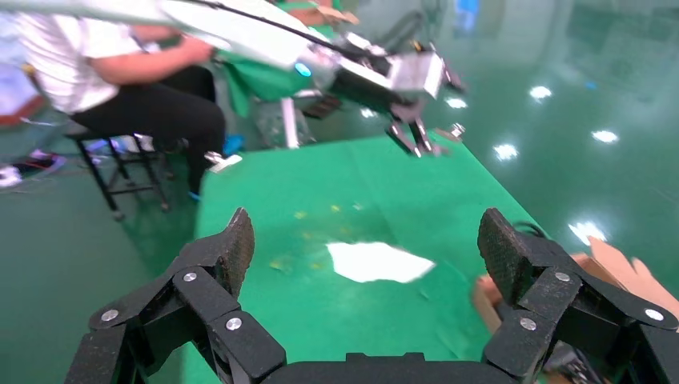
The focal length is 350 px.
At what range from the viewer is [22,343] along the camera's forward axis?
1344mm

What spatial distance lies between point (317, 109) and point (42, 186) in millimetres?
1975

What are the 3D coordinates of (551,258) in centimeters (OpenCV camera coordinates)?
(6.5, 2.0, 10.8)

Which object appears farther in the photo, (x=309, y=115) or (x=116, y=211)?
(x=309, y=115)

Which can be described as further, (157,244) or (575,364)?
(157,244)

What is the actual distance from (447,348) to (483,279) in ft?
0.346

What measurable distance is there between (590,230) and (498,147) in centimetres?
77.3

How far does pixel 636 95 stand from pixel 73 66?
3.577 meters

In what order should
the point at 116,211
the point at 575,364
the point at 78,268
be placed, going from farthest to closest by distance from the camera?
the point at 116,211 → the point at 78,268 → the point at 575,364

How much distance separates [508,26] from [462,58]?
118.6 centimetres

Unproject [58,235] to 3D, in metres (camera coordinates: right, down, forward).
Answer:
(-1.467, 0.205, 1.787)

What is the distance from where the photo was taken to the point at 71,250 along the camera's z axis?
66.96 inches

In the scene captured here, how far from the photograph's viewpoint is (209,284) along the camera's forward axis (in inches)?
3.79

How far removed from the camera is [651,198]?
183.0 cm

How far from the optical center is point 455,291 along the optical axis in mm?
514

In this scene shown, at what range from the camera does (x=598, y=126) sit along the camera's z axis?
7.830ft

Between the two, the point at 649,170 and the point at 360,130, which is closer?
the point at 649,170

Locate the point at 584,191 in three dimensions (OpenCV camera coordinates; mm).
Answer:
(1331, -24, 1896)

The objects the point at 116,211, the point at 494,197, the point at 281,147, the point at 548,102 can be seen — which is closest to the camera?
the point at 494,197

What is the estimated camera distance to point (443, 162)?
2.571 ft

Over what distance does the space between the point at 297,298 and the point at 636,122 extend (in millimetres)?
2916

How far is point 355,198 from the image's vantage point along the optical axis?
699 millimetres

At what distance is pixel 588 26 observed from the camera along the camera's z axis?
3982 mm
